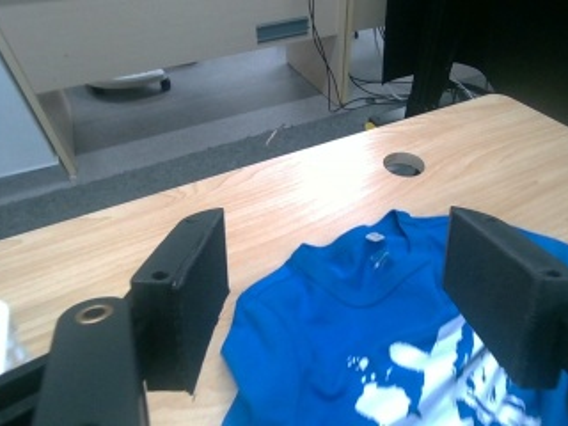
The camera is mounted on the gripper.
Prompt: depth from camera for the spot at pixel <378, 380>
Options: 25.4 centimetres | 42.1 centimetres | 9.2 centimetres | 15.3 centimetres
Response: 25.4 centimetres

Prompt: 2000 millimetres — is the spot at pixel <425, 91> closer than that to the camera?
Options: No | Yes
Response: Yes

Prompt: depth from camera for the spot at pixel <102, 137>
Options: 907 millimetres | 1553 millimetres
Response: 1553 millimetres

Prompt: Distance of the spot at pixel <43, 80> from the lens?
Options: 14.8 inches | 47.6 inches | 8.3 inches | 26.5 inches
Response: 47.6 inches

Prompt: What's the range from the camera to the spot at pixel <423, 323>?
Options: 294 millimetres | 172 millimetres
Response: 294 millimetres

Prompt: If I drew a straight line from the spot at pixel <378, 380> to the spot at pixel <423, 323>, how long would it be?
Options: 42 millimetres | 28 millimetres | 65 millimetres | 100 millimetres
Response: 65 millimetres

